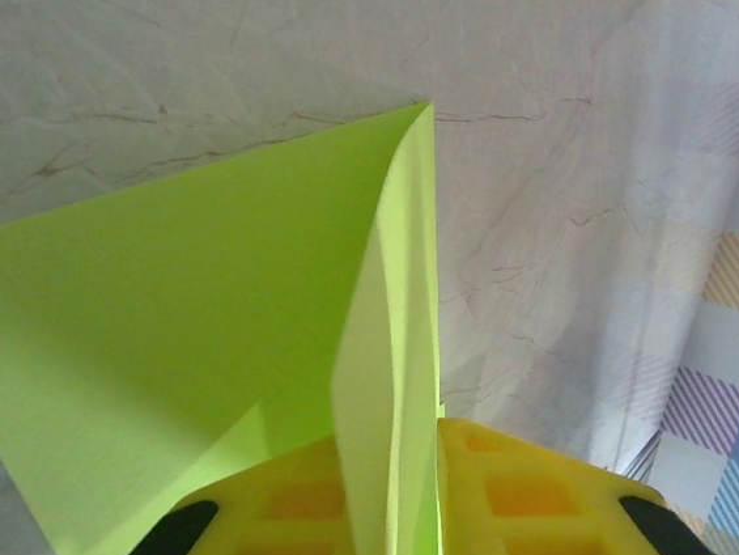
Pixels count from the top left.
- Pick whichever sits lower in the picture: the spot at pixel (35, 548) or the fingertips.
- The spot at pixel (35, 548).
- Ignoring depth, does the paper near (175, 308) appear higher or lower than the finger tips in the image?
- Higher.
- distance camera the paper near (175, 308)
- 3.2 in.
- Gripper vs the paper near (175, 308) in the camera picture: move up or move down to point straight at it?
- Up.
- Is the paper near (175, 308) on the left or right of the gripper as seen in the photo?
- Left.
